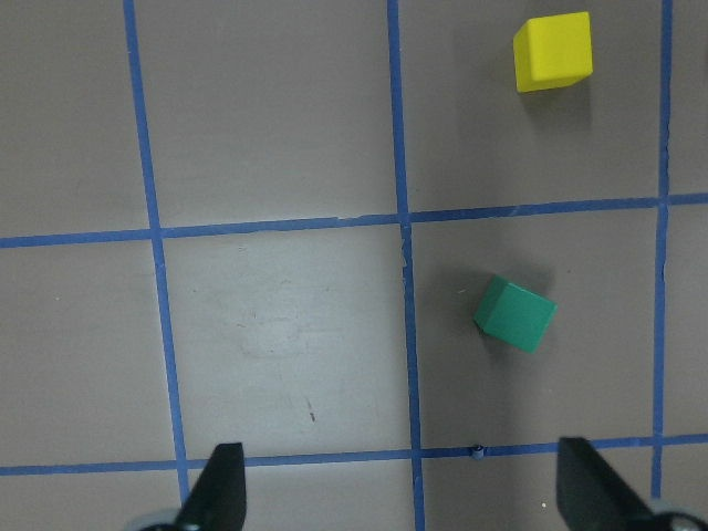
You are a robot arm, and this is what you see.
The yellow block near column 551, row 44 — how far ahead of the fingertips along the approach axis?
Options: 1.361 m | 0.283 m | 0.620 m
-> 0.283 m
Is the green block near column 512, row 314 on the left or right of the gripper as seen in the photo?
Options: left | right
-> right
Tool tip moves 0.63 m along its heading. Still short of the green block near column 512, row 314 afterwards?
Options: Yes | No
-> No
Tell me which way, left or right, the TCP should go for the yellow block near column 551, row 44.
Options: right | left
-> right
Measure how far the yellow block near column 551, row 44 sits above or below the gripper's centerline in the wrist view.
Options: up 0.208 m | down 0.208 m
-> up 0.208 m
